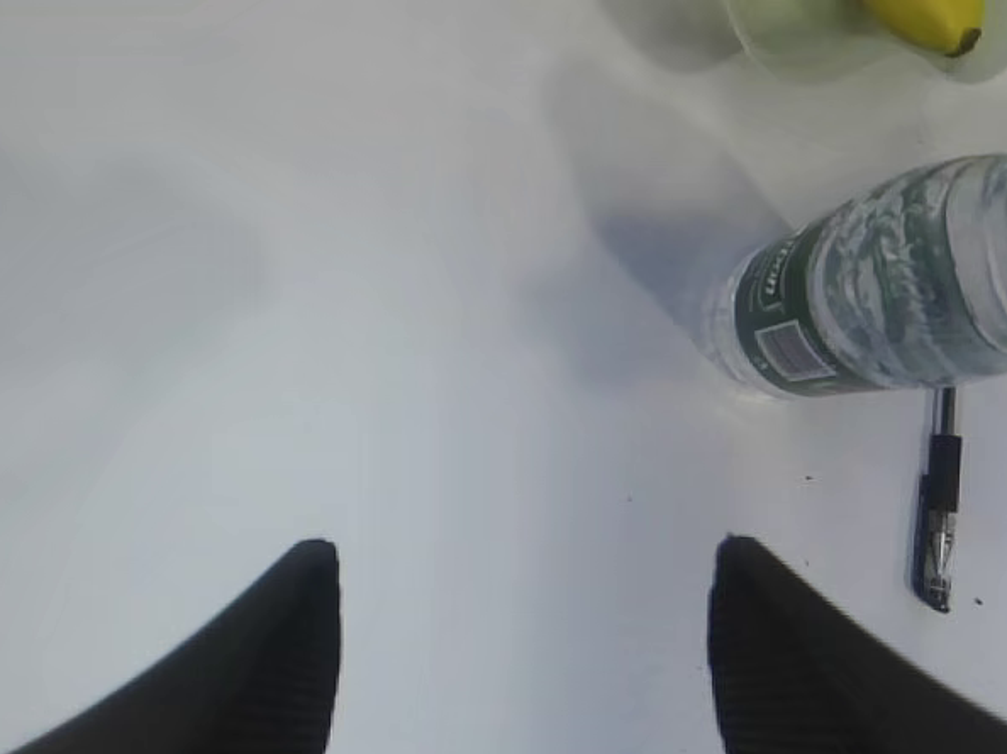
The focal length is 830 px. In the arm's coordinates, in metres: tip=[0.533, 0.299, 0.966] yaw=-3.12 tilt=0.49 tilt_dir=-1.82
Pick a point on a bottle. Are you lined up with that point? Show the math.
Bottle: at (919, 287)
Where the gripper would land: (443, 519)
Error right in the image ≈ 0.108 m
Error up in the image ≈ 0.065 m
Image right, in the arm's axes = (cos(yaw), sin(yaw)) = (cos(-3.12), sin(-3.12)) = (-1.000, -0.022)
Image up, in the arm's axes = (-sin(yaw), cos(yaw)) = (0.022, -1.000)
Move = error right × image right + error up × image up = 0.108 × (-1.000, -0.022) + 0.065 × (0.022, -1.000) = (-0.107, -0.067) m
New position = tip + move = (0.533, 0.299) + (-0.107, -0.067) = (0.426, 0.232) m
Length of the move = √((-0.107)² + (-0.067)²) = 0.126 m
Lined up (within 0.02 m)? 0.126 ≥ 0.02, so no
